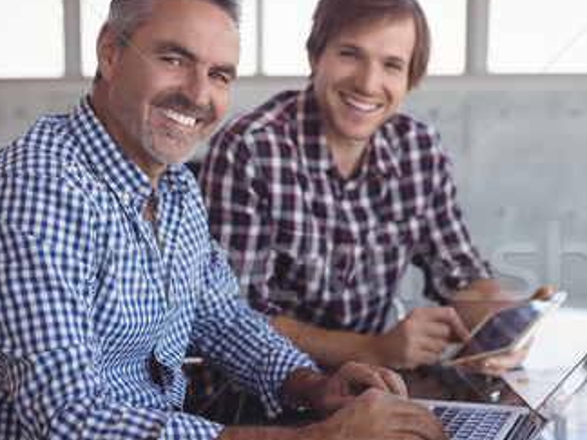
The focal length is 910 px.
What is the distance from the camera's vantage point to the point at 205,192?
1.99 meters

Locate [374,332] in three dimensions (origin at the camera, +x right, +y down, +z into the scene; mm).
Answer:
(188, 262, 2095)

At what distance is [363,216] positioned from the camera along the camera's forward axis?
2081 mm

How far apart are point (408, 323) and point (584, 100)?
286 centimetres

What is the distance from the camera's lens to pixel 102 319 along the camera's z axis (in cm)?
124

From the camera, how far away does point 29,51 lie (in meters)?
5.09

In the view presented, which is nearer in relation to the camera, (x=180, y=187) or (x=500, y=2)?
(x=180, y=187)

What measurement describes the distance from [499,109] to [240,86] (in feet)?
4.29

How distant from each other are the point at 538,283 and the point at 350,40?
2723 mm

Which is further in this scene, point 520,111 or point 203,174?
point 520,111

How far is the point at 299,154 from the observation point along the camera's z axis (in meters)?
2.04

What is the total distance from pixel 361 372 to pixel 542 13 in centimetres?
332

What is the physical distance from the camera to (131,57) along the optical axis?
4.67 feet

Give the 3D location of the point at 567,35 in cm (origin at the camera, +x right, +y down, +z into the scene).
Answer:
(129, -87, 423)

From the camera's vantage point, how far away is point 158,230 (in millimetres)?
1441

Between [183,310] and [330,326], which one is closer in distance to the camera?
[183,310]

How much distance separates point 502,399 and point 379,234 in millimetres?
797

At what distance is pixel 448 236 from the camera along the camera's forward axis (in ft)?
7.17

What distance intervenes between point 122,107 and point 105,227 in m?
0.25

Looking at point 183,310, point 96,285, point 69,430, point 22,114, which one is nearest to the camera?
point 69,430

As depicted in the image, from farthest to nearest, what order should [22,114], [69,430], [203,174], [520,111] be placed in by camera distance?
[22,114], [520,111], [203,174], [69,430]

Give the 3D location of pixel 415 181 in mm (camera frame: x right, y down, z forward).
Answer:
(291, -90, 2150)

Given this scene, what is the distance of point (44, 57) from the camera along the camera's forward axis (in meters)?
5.05
